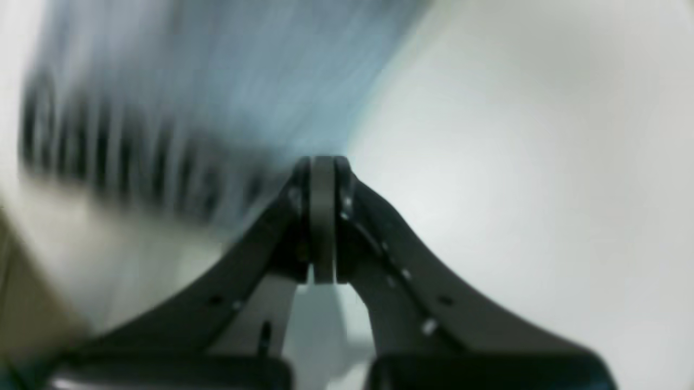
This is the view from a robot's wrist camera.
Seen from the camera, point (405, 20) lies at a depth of 0.175 meters.
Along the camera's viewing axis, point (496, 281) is 0.166 meters out.
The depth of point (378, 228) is 0.079 meters.
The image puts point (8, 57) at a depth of 0.181 meters.
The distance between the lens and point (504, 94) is 0.169 meters.
